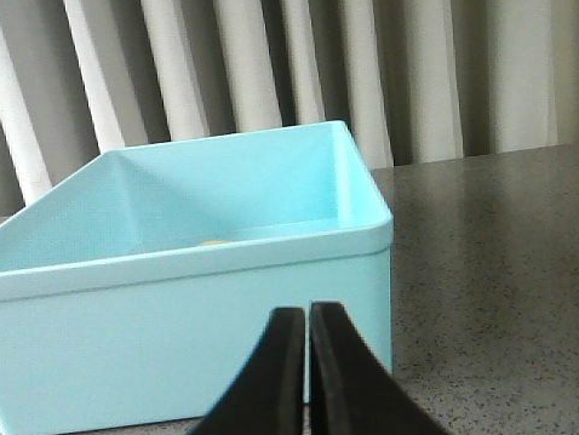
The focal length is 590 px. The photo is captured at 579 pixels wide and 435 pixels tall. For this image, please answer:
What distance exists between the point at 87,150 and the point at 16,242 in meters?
0.443

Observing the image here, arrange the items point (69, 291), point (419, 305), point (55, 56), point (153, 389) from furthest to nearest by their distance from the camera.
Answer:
point (55, 56) → point (419, 305) → point (153, 389) → point (69, 291)

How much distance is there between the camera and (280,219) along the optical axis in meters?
0.611

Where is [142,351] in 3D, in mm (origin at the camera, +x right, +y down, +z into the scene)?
(-75, 69, 313)

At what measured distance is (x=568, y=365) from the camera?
32.9 cm

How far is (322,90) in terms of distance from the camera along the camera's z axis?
75.4 cm

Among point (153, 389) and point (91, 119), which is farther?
point (91, 119)

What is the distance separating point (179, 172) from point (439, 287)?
0.288 m

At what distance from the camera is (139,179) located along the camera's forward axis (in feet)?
1.966

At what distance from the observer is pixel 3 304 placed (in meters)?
0.303

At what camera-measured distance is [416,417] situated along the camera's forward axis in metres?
0.075

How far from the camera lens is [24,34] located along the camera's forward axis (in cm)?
73.0

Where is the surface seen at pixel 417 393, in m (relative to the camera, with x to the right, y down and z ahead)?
(0.070, 0.096, 0.326)

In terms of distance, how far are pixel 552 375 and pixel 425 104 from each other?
48.8cm

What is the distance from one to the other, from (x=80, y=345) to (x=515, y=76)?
62.2 cm

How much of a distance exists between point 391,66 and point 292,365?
2.324 feet

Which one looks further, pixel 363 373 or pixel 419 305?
pixel 419 305

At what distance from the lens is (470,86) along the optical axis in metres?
0.759

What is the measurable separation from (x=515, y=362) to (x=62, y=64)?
0.656 metres

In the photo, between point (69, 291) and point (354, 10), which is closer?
point (69, 291)

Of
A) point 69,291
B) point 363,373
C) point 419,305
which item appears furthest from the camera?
point 419,305

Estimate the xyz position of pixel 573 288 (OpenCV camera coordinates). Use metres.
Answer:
(0.197, 0.049, 0.407)

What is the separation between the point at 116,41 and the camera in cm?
72.9
